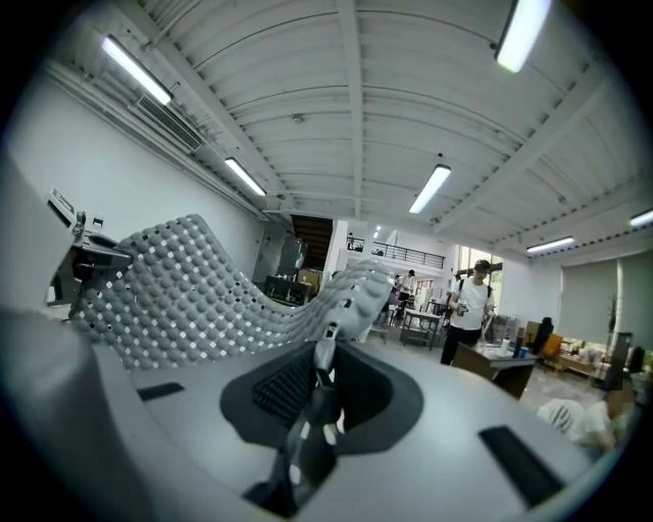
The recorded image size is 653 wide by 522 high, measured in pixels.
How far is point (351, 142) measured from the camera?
5.288 feet

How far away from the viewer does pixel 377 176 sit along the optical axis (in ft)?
7.093

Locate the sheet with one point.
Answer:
(184, 297)

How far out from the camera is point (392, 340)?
300.7 centimetres

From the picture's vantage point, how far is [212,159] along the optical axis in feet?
7.176

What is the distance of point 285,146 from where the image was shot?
187.2cm

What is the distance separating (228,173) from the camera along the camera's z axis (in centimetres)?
262.5

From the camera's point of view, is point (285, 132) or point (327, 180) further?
point (327, 180)

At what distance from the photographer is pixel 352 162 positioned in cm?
198.3

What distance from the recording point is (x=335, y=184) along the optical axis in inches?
104.08

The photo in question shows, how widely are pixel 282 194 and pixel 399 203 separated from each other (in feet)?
7.468

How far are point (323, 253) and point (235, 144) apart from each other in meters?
3.497

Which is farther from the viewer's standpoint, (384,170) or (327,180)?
(327,180)

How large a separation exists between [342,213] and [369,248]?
3.305 feet

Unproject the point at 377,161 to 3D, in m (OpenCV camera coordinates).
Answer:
(0.673, -1.377, 1.835)

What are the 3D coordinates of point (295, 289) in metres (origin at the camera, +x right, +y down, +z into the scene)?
(-0.671, 0.557, 3.144)

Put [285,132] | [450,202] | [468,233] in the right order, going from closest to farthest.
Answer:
[285,132] → [450,202] → [468,233]

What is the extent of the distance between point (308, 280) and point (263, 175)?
2409 millimetres
